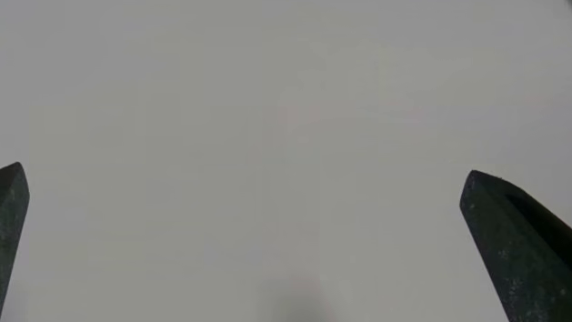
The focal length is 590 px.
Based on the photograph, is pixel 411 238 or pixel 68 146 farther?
pixel 68 146

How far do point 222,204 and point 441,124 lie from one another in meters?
0.093

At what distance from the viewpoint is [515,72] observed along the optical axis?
26.2 cm

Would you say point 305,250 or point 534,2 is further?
point 534,2

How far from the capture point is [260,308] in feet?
0.631

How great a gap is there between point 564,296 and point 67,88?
0.791 ft

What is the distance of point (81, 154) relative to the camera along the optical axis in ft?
0.808

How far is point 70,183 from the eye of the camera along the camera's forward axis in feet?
0.771

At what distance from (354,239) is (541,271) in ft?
0.358

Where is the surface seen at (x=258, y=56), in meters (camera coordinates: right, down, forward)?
(-0.014, -0.049, 0.281)

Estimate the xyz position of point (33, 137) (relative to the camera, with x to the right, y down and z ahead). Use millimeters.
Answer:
(-115, -11, 256)

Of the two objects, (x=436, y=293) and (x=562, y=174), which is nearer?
(x=436, y=293)

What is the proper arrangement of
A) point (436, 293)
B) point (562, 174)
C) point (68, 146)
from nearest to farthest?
1. point (436, 293)
2. point (562, 174)
3. point (68, 146)

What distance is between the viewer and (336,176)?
0.229 meters

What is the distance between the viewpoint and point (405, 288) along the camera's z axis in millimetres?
195

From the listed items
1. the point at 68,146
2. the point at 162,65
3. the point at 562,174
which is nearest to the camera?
the point at 562,174

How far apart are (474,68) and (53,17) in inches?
8.67

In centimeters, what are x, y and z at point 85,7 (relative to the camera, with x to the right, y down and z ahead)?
(-11.4, -8.6, 32.4)

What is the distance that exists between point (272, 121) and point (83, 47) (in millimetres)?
118

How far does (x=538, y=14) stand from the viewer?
28.6 centimetres

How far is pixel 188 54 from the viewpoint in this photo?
0.944ft

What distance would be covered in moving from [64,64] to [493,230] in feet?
0.782

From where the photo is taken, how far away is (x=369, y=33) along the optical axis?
0.287m
